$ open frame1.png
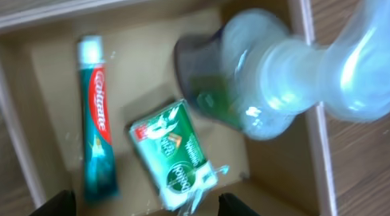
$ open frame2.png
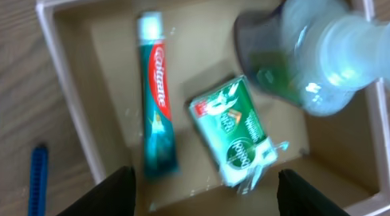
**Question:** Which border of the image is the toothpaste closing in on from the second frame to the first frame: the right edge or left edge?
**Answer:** left edge

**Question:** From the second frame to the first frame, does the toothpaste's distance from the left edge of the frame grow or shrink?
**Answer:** shrink

